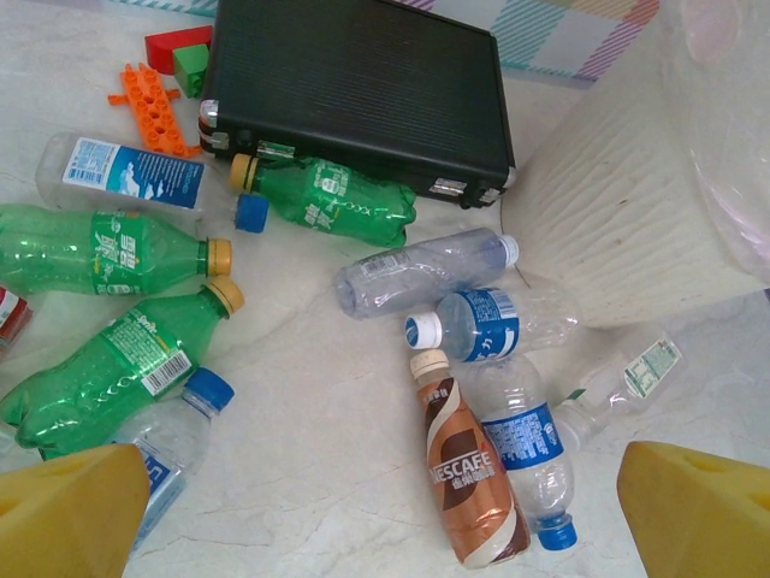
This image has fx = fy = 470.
Q: From the camera's view, which of the two is not the rightmost: the brown-labelled bottle @ (x=468, y=470) or the orange toy?
A: the orange toy
Q: Suppose the orange toy gets nudged to the right in the picture; would it end up more centred?
A: yes
